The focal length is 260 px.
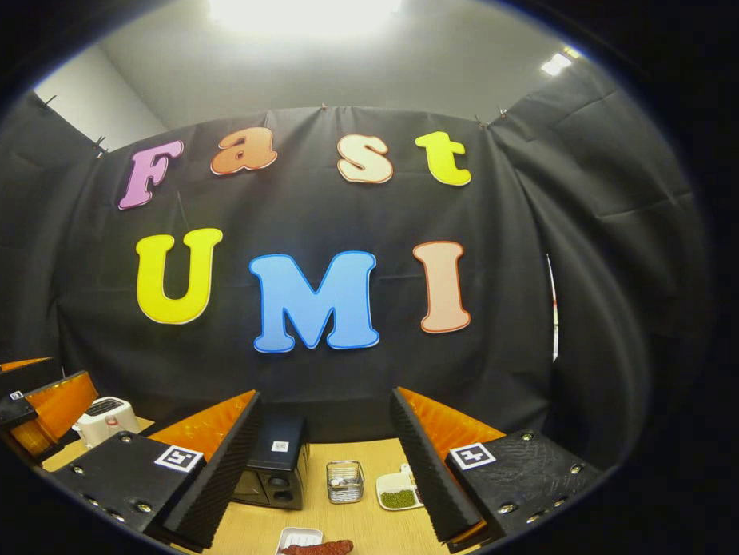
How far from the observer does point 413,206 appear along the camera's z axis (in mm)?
731

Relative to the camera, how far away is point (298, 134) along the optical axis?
28.30 inches

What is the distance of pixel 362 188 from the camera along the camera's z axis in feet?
2.35

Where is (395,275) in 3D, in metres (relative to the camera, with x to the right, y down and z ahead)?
(0.072, -0.006, 0.687)

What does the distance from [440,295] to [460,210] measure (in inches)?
12.50

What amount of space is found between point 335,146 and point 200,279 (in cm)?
63.2

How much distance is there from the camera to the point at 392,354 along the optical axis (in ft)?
2.13

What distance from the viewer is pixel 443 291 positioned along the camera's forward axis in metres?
0.70

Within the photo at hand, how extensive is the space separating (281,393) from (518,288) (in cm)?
76.6

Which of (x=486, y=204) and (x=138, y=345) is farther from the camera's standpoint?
(x=486, y=204)

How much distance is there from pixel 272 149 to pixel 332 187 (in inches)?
10.39

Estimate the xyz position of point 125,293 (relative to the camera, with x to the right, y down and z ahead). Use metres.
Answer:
(-0.755, 0.048, 0.520)

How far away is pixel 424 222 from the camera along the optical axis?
0.73m

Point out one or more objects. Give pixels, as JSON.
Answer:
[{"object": "food", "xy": [322, 550]}]

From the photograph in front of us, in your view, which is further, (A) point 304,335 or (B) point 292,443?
(A) point 304,335

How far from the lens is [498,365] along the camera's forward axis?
671 mm

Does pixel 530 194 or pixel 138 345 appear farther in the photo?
pixel 530 194

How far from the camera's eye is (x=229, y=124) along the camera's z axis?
26.98 inches
